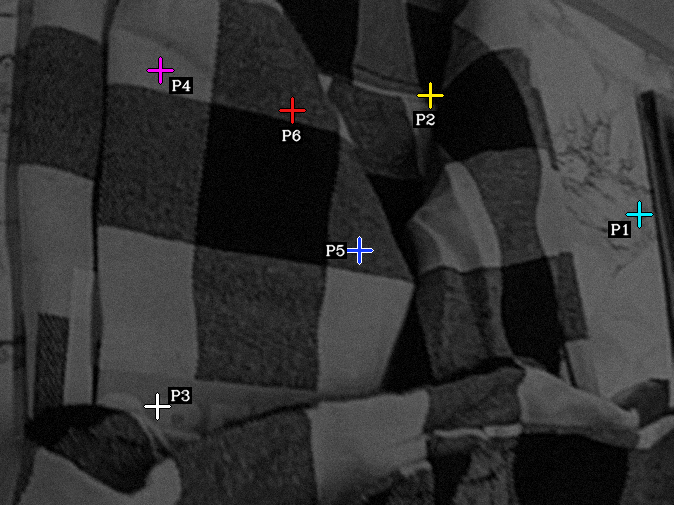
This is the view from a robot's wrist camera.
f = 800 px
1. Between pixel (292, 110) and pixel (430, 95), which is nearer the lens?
pixel (292, 110)
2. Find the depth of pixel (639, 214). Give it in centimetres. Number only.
40.6
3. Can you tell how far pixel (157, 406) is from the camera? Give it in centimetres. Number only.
17.1
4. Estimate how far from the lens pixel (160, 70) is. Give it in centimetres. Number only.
18.8
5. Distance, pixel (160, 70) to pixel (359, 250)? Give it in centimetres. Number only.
7.2
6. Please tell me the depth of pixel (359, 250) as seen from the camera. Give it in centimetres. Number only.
21.8
